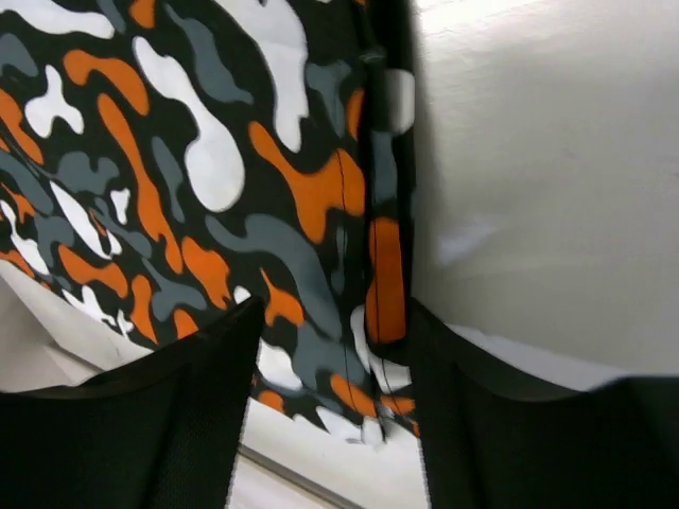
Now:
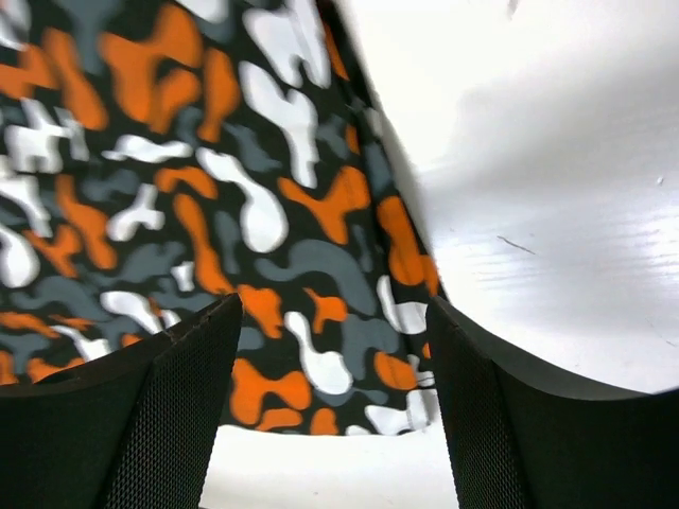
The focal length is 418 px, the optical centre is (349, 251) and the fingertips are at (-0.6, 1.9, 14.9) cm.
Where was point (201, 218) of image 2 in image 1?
[131, 137]
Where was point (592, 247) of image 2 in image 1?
out of view
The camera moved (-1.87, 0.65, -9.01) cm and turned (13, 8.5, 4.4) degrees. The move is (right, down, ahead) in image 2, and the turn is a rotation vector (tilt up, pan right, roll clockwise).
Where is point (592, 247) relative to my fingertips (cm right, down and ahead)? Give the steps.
Match in image 1: out of view, so can't triangulate
Estimated depth ≈ 17.5 cm
Right of the camera = (x - centre x) × depth / focal length = (592 - 349) × 17.5 / 418 = 10.2 cm
Down from the camera = (y - centre y) × depth / focal length = (247 - 251) × 17.5 / 418 = -0.2 cm
From the fingertips = (right, down, depth) - fingertips = (10.2, -0.2, 17.5) - (-0.6, 1.9, 14.9) = (10.8, -2.1, 2.6) cm
Between the fingers? no
